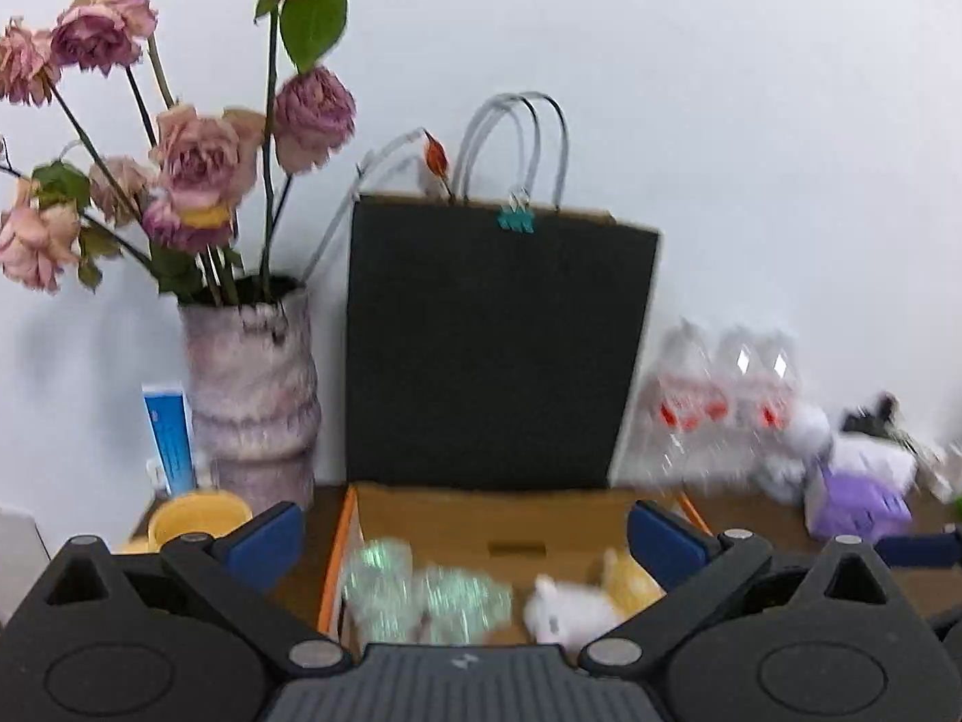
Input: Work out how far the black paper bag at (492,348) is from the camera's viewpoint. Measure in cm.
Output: I'd estimate 42.7 cm.
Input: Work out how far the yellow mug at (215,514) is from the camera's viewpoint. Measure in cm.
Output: I'd estimate 41.1 cm.
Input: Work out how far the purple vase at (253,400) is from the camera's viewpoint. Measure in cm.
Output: I'd estimate 42.1 cm.
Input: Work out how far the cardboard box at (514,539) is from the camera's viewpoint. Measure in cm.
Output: I'd estimate 49.4 cm.
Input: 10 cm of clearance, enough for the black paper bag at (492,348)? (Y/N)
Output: N
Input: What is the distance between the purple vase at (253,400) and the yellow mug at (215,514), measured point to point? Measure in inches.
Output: ~4.4 in
